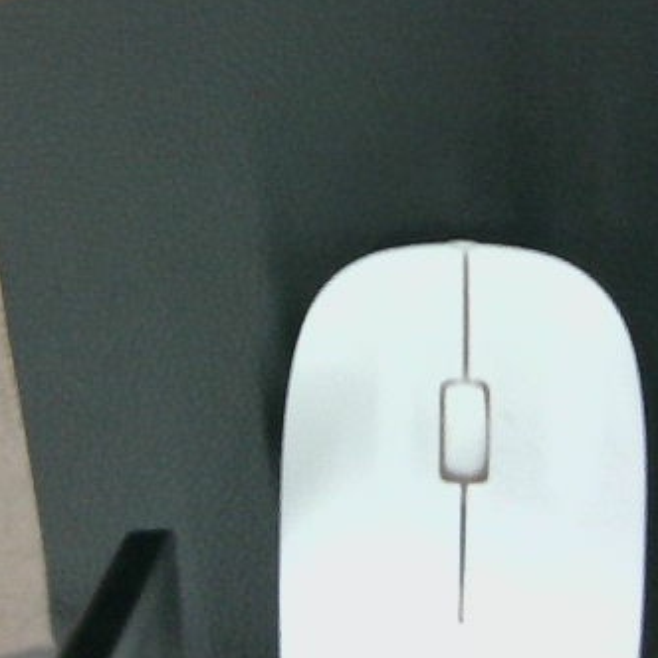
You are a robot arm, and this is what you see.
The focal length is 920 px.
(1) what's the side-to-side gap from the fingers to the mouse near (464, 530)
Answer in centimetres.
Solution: Right: 0.1 centimeters.
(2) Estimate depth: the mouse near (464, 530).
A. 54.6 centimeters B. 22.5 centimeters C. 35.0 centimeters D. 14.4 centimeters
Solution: D
